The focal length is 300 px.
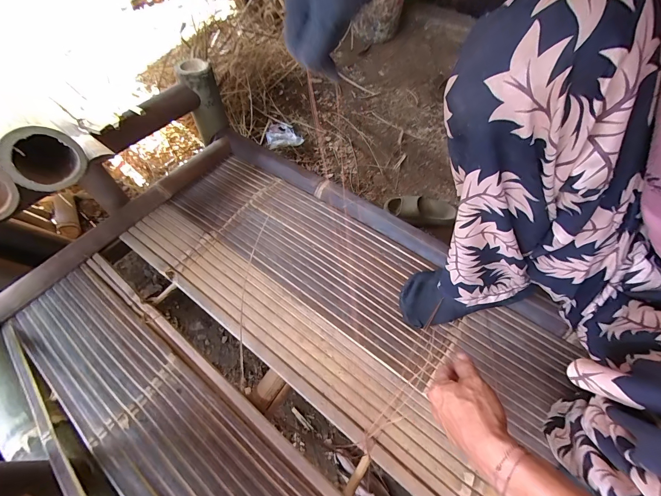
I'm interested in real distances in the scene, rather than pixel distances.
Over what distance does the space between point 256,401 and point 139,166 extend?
3.146 ft

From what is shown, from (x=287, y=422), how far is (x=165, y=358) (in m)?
0.387

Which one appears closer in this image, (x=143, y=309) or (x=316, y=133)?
(x=143, y=309)

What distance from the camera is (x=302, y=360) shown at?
47.1 centimetres

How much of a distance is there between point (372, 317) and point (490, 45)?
0.406 meters

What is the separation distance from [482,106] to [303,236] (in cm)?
43.1

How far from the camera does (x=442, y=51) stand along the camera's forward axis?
1535 millimetres

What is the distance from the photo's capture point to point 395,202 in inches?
40.84

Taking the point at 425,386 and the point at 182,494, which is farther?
the point at 425,386

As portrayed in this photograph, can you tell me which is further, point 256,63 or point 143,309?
point 256,63

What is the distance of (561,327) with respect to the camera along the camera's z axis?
1.631 ft

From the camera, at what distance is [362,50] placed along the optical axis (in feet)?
5.049

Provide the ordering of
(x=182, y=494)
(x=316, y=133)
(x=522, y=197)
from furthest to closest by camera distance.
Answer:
(x=316, y=133) > (x=182, y=494) > (x=522, y=197)

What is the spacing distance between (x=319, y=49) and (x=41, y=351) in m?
0.621

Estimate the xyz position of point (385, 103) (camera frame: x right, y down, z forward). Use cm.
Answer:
(25.5, -66.9, 137.8)

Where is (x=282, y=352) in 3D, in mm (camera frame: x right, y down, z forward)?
(-78, 167, 475)

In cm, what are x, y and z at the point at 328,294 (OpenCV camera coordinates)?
(-0.4, 8.3, 53.0)

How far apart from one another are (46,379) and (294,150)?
0.978 metres

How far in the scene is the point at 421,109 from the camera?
4.415 ft

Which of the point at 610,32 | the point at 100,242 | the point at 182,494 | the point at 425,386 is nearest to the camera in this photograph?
the point at 610,32

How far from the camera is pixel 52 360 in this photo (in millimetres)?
472

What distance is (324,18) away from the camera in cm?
32.5

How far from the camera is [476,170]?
25.1 centimetres
